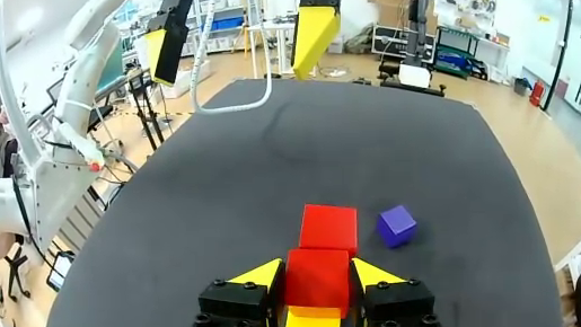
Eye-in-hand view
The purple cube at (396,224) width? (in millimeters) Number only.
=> 40
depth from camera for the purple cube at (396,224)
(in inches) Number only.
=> 9.4
